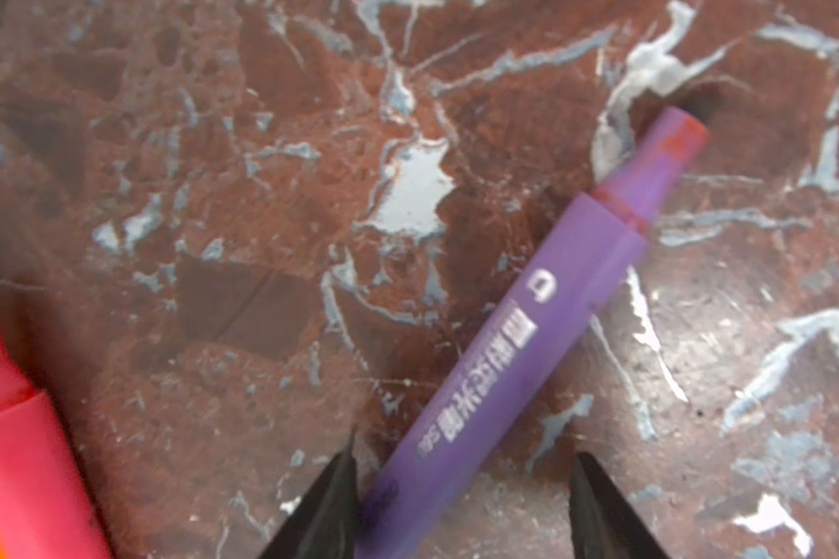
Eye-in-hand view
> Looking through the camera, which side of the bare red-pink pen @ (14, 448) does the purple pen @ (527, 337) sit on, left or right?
Right
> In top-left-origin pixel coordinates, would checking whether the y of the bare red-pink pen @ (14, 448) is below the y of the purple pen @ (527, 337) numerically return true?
No
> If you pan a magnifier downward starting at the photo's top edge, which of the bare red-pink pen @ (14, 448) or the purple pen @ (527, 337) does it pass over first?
The purple pen
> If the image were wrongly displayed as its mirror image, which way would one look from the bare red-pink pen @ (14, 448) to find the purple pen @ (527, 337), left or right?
Left
